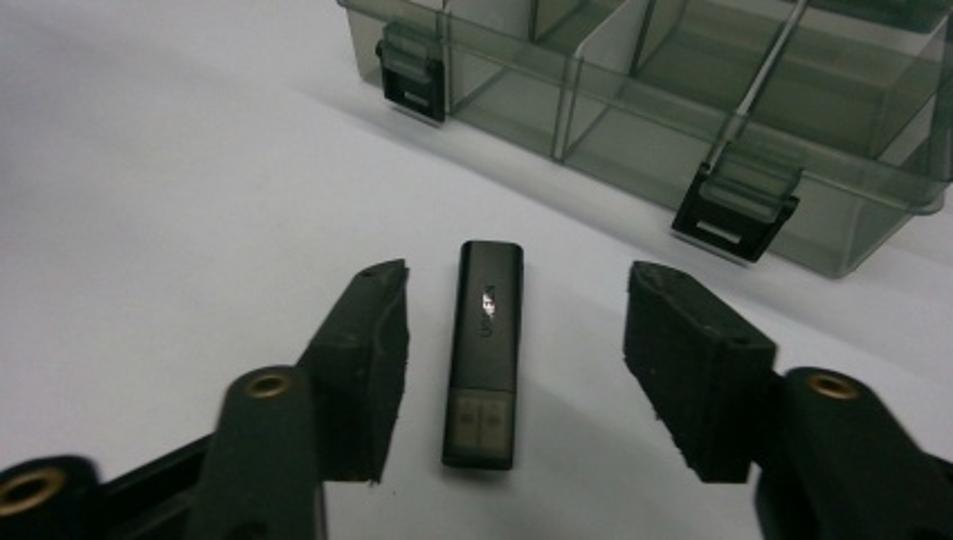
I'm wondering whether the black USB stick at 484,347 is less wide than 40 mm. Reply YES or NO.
YES

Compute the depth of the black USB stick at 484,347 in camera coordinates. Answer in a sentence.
Its depth is about 120 mm.

